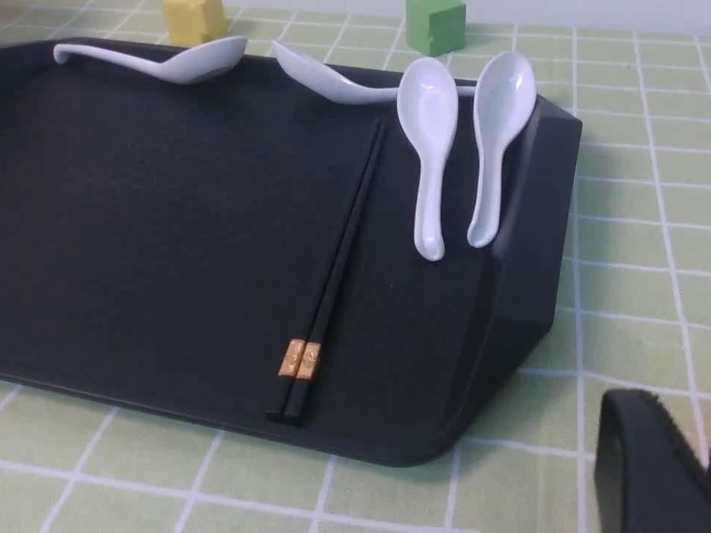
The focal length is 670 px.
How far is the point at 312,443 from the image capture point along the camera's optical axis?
0.843 feet

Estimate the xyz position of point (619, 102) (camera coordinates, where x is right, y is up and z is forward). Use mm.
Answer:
(181, 113, 453)

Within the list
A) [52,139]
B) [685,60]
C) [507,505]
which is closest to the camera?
[507,505]

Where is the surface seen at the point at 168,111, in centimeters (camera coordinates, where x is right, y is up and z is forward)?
(-12.5, 10.4, 46.3)

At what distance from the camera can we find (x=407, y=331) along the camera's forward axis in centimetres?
30.3

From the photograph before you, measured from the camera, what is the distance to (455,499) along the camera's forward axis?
24.3 cm

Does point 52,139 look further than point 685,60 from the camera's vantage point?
No

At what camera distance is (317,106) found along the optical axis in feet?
1.51

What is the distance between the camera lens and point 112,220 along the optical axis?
1.233ft

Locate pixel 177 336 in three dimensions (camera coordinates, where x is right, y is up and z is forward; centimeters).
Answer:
(-8.0, -3.2, 30.9)

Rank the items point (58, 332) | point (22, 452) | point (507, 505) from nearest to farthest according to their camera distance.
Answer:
1. point (507, 505)
2. point (22, 452)
3. point (58, 332)

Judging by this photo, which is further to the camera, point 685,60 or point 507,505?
point 685,60

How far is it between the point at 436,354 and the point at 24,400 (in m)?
0.17

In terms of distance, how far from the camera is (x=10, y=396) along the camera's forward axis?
292 millimetres

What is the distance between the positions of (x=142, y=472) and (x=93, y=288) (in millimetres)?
111

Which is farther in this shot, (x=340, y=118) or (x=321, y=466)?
(x=340, y=118)

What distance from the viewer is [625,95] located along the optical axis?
45.9 cm

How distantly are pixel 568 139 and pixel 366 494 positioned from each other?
0.23 meters

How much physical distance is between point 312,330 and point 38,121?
27.3 cm

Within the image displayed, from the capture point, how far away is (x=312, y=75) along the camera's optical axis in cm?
44.8

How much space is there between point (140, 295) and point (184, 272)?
0.079ft

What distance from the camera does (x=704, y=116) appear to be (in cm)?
43.3

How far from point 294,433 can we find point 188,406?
4.6 centimetres
